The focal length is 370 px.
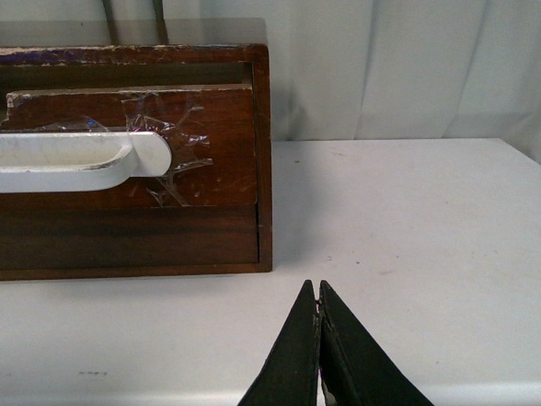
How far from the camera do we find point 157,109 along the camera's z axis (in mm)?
220

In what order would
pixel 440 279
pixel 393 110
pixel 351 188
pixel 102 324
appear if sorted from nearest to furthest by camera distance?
pixel 102 324 → pixel 440 279 → pixel 351 188 → pixel 393 110

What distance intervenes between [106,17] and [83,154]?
0.411 metres

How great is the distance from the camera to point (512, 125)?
629 mm

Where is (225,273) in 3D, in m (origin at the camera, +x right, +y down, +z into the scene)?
(-0.044, 0.070, 0.362)

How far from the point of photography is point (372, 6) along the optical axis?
0.522m

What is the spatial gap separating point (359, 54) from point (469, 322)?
417 millimetres

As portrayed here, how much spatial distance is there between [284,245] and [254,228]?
79 mm

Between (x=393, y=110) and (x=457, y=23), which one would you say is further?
(x=393, y=110)

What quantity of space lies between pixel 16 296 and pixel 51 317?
0.052 meters

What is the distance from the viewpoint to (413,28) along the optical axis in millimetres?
538

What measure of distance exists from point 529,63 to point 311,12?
35.6 centimetres

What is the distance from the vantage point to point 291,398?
0.062 meters

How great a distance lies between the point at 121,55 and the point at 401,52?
44.7 centimetres

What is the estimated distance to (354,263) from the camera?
37.6 centimetres

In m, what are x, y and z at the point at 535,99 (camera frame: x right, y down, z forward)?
(0.442, -0.172, 0.601)

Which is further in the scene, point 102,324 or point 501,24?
point 501,24

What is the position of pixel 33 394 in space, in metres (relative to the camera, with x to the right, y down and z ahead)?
(-0.170, 0.138, 0.262)

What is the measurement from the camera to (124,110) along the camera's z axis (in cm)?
21.9

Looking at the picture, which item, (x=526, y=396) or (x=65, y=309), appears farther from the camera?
(x=65, y=309)

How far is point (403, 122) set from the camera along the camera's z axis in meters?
0.627

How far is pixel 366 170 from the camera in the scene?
0.551 m

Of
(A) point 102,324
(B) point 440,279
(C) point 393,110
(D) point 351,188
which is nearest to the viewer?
(A) point 102,324
